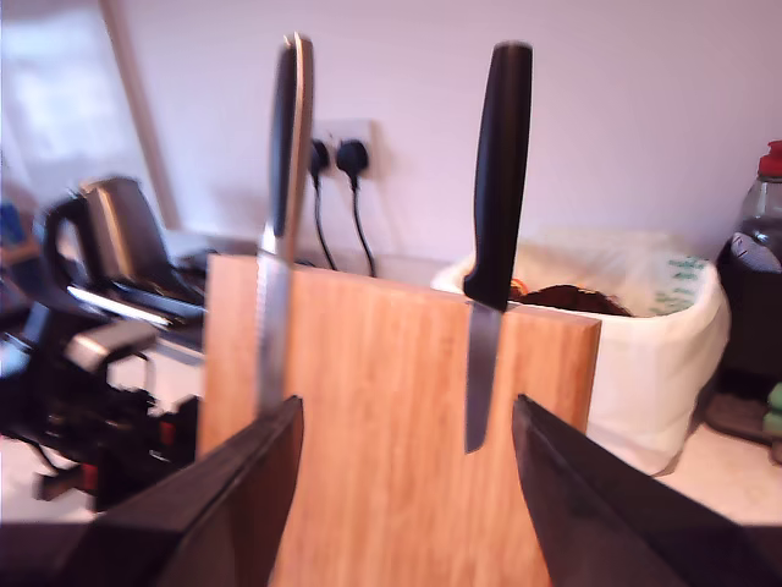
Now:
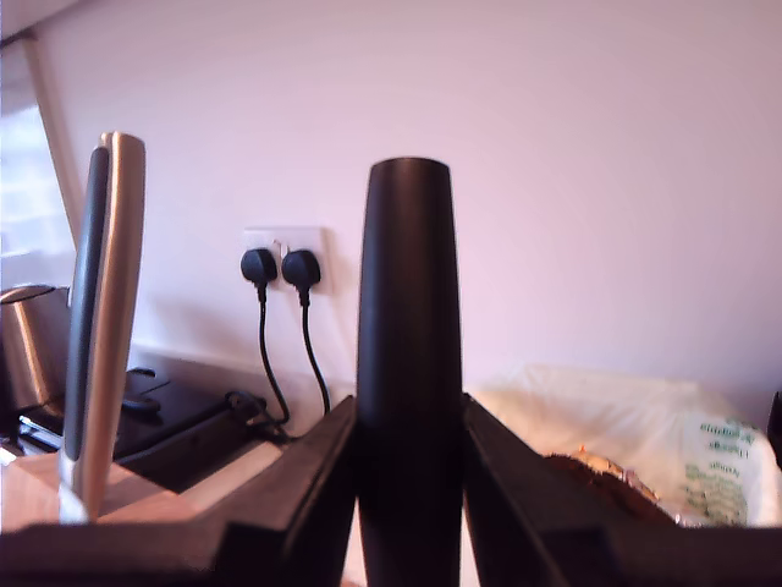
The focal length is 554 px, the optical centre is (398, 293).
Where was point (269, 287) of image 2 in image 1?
[322, 175]
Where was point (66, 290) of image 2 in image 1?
[139, 182]
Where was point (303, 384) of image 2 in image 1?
[352, 257]
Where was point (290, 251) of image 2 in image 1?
[342, 142]
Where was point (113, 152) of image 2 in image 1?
[299, 49]
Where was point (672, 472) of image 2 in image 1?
[646, 298]
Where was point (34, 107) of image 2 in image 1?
[97, 15]
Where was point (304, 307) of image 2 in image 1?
[354, 191]
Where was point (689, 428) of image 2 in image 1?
[660, 264]
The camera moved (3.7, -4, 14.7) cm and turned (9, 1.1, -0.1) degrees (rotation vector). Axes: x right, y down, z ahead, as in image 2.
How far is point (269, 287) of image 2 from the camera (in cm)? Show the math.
Match in image 1: (322, 175)
Lens distortion: small
With the camera's turn undone = (322, 175) rotated by (-9, -1.1, 0.1) degrees = (313, 263)
Parallax in x = 313 − 269 = 44 px
Pixels from centre = 313 − 398 = -85 px
Depth = (focal length × move right − pixels from centre × move ahead) / parallax = (554 × 3.7 − (-85) × 14.7) / 44 = (2049.8 − (-1249.5)) / 44 = 3299.3 / 44 = 75.0 cm
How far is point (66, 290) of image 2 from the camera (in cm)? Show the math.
Match in image 1: (139, 182)
Lens distortion: small
With the camera's turn undone = (139, 182) rotated by (-9, -1.1, 0.1) degrees = (131, 269)
Parallax in x = 131 − 66 = 65 px
Pixels from centre = 131 − 398 = -267 px
Depth = (focal length × move right − pixels from centre × move ahead) / parallax = (554 × 3.7 − (-267) × 14.7) / 65 = (2049.8 − (-3924.9)) / 65 = 5974.7 / 65 = 91.9 cm
